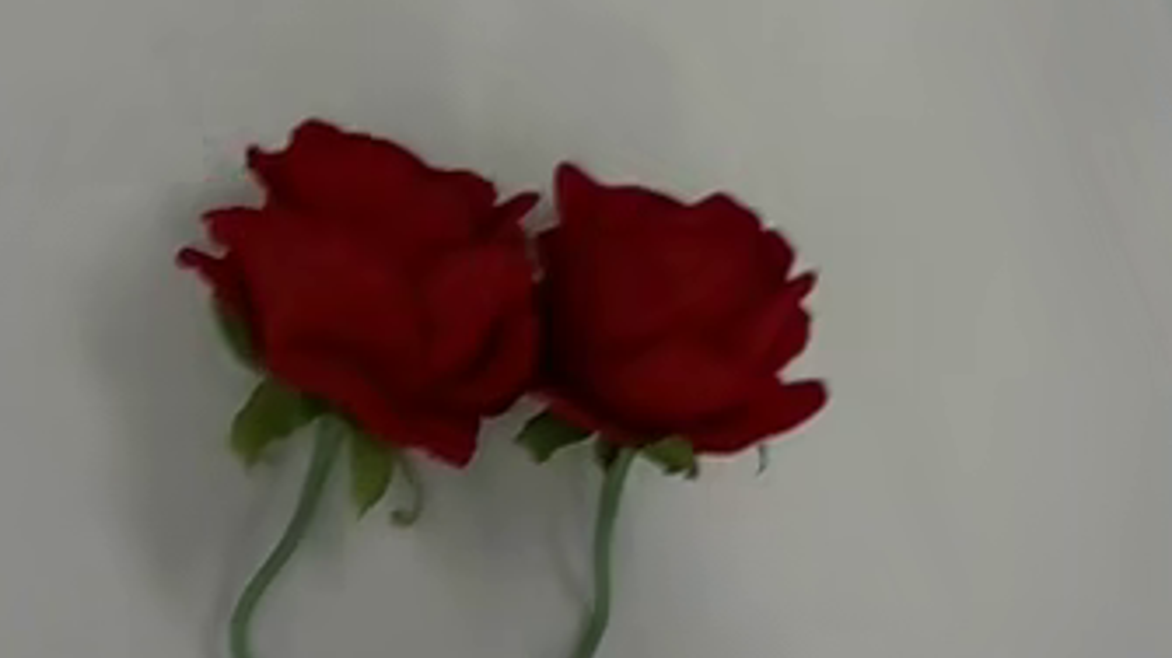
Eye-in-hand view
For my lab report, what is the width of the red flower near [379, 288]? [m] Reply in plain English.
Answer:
The width across the red flower near [379, 288] works out to 0.081 metres.
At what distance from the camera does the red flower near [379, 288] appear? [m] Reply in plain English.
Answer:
The depth of the red flower near [379, 288] is 0.298 metres.
